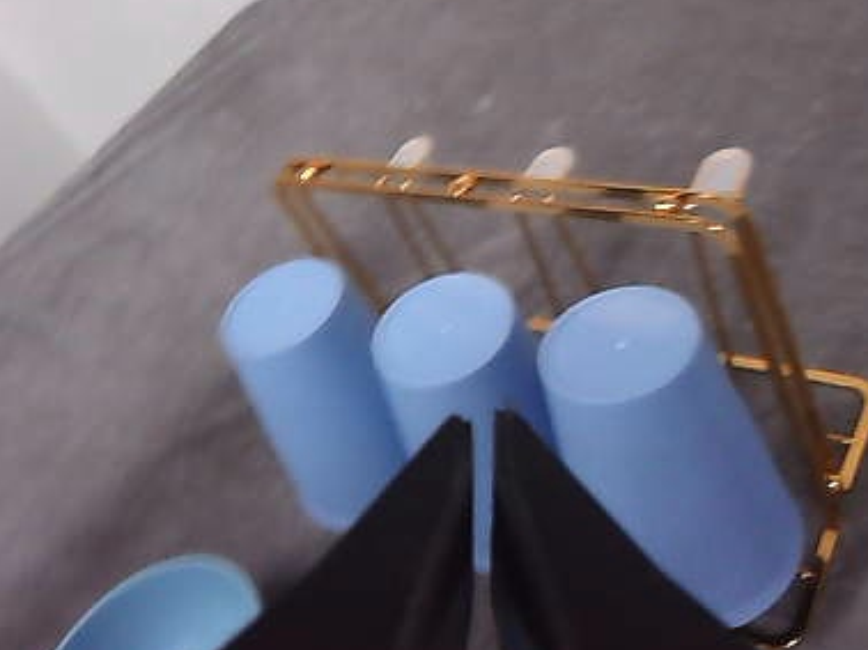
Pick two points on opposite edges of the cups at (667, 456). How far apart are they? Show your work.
Actual size ≈ 12.6 cm
Opposite edges: (584, 300), (755, 618)
Size in the image = √((755 − 584)² + (618 − 300)²) = 361 px
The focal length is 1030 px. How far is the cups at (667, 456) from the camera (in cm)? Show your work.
Distance = focal length × actual size ÷ size in the image = 1030 × 12.6 ÷ 361 = 36.0 cm
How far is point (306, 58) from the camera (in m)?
0.983
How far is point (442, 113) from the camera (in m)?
0.801
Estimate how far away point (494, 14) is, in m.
0.884
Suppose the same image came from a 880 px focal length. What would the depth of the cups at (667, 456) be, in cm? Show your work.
Distance = focal length × actual size ÷ size in the image = 880 × 12.6 ÷ 361 = 30.7 cm
